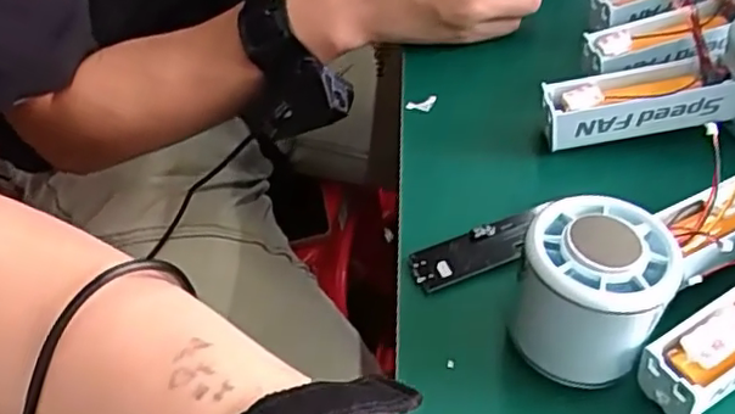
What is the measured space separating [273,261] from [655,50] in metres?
0.32

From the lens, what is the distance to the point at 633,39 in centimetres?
42.5

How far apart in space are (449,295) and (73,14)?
1.051 ft

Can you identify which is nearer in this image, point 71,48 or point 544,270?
point 544,270

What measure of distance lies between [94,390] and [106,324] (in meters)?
0.02

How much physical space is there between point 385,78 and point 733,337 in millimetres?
522

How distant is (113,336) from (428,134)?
0.26 metres

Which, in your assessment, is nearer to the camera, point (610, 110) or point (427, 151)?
point (610, 110)

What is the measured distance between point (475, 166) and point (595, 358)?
163mm

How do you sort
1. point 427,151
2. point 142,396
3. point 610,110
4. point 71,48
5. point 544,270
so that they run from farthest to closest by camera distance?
point 71,48
point 427,151
point 610,110
point 544,270
point 142,396

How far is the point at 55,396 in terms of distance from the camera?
240 millimetres

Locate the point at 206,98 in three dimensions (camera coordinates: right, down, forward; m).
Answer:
(-0.106, -0.072, 0.485)

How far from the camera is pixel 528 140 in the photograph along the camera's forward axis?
1.359ft

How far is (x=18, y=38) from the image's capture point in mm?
472

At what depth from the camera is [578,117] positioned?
0.38 m

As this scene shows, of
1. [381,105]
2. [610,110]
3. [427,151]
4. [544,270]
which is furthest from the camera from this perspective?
[381,105]

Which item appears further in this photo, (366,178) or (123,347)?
(366,178)

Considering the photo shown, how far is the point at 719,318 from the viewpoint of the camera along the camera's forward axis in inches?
11.33

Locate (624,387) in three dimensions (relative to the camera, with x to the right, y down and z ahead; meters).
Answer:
(0.106, 0.075, 0.304)

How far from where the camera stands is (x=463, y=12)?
0.45 meters

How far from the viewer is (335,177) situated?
0.82 m

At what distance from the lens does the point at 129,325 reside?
0.23m

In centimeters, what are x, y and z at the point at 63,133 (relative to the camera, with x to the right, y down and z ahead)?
(-21.2, -5.1, 51.4)
